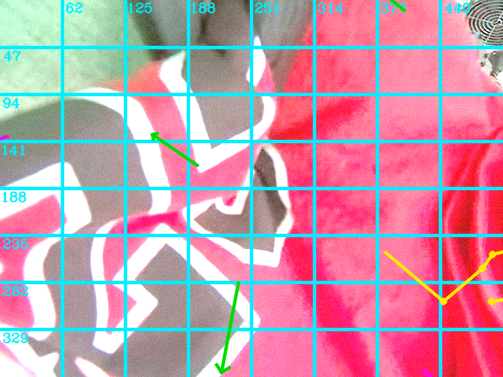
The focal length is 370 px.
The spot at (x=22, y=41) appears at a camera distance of 7.4 cm.
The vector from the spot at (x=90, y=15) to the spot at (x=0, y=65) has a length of 2.3 cm.
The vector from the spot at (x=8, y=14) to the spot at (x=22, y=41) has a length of 0.6 cm.
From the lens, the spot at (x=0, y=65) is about 7.2 cm away.
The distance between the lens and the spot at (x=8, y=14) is 7.3 cm.
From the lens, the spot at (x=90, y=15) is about 8.1 cm away.
